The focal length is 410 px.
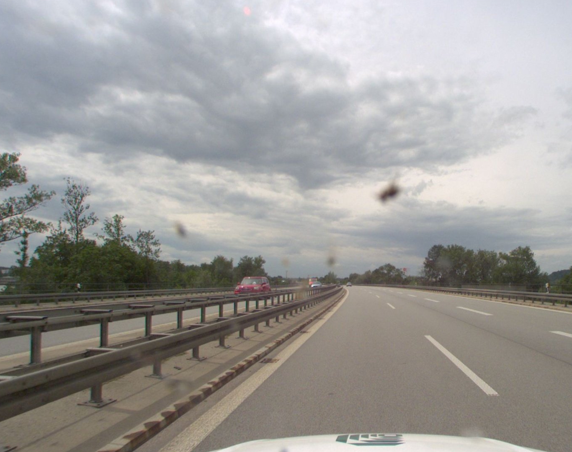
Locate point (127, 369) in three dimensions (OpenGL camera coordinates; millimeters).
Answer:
(-1720, -1605, -4823)

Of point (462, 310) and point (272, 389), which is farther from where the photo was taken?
point (462, 310)

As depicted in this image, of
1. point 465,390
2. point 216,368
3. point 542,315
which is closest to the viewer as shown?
point 465,390

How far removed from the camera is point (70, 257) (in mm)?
67273

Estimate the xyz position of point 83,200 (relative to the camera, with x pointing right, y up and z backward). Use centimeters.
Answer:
(-3244, 349, -7641)

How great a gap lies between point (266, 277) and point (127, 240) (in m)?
59.5

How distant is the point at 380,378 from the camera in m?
5.84

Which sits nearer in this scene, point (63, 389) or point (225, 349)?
point (63, 389)

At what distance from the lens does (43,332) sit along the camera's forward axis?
19.3ft

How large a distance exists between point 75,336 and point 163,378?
169 inches

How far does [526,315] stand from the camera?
14452 millimetres

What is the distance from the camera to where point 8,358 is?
6256mm

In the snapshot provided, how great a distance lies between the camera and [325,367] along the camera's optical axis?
275 inches

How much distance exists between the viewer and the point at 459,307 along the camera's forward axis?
801 inches

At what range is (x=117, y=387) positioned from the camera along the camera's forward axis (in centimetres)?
539

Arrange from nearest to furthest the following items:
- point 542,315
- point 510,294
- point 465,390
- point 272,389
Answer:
point 465,390 → point 272,389 → point 542,315 → point 510,294

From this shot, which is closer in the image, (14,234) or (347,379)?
(347,379)

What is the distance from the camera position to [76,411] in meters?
4.54

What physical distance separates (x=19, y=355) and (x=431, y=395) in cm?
633

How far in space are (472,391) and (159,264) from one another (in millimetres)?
75786

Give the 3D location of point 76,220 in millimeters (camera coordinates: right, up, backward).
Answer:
(-34055, 255, -77121)

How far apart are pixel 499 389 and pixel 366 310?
16278mm

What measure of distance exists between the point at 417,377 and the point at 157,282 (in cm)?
8259
